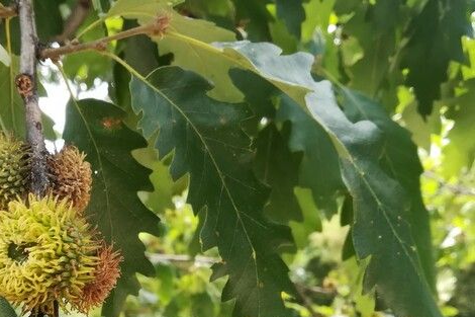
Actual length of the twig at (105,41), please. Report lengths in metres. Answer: approx. 0.044 metres
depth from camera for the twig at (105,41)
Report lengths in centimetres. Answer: approx. 35.6 centimetres
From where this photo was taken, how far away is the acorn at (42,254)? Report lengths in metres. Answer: approx. 0.296 metres
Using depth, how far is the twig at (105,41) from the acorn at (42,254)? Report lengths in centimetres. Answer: approx. 9.5 centimetres
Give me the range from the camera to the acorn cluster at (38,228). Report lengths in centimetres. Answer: approx. 29.6 centimetres
